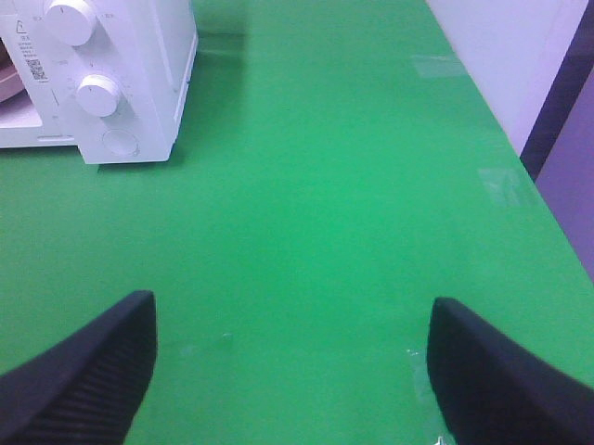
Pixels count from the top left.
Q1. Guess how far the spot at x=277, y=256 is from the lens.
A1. It's 44.3 cm away.

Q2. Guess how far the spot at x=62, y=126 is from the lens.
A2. It's 50.5 cm away.

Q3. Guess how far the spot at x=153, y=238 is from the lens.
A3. It's 46.0 cm away.

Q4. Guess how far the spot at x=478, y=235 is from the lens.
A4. It's 46.2 cm away.

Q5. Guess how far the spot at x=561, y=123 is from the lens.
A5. It's 127.5 cm away.

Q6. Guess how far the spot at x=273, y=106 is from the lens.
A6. It's 61.9 cm away.

